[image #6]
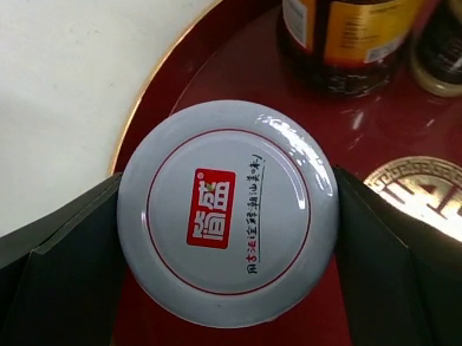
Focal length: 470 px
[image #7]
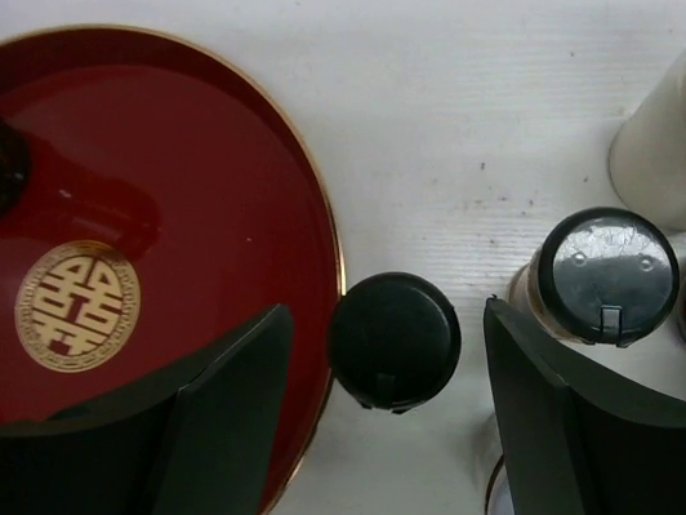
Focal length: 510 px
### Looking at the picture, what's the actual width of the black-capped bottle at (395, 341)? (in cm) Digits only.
3.9

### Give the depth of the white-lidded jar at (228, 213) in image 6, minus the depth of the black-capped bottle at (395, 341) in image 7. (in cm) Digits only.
-3.2

